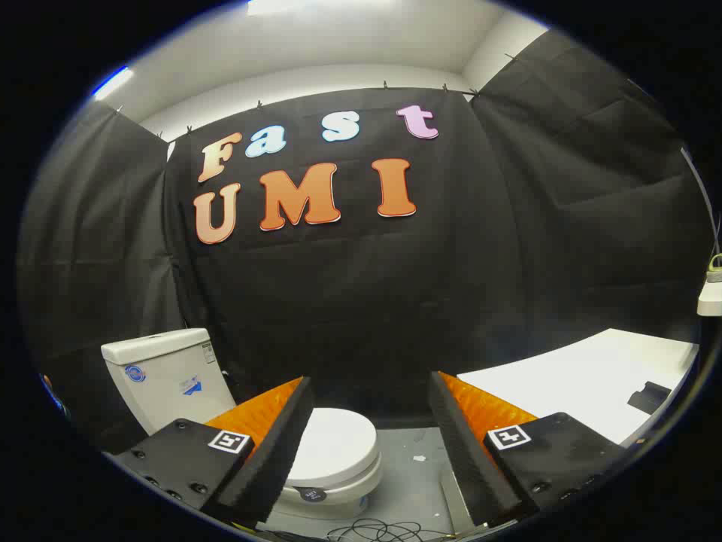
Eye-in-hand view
**Question:** Estimate the camera's range to pixel (166, 284). Use inches. Tell me briefly.
**Answer:** Pixel (166, 284) appears at a camera distance of 43.2 inches.

**Question:** How far does the camera sit from pixel (462, 171) in inches? Tell me briefly.
**Answer:** The camera sees pixel (462, 171) at a depth of 43.5 inches.

**Question:** What's the 3D distance the black cloth wall near (365, 301) to pixel (168, 278) in inches? Answer in a sentence.
**Answer:** In the real scene, the black cloth wall near (365, 301) and pixel (168, 278) are separated by 47.5 inches, point to point.

**Question:** Are the camera and the black cloth wall near (365, 301) separated by more than 22 inches? Return a boolean.
**Answer:** true

**Question:** dist pixel (166, 284) to pixel (495, 147) in inches? Tell me briefly.
**Answer:** Pixel (166, 284) and pixel (495, 147) sit about 84.0 inches from each other.

**Question:** So which is further, pixel (560, 338) or pixel (168, 278)? Answer in a sentence.
**Answer:** Comparing how far pixel (560, 338) and pixel (168, 278) are from the camera, the farther is pixel (168, 278).

**Question:** Next, the distance between pixel (462, 171) and pixel (368, 397). Use inches. Answer in a sentence.
**Answer:** In the real scene, pixel (462, 171) and pixel (368, 397) are separated by 60.0 inches, point to point.

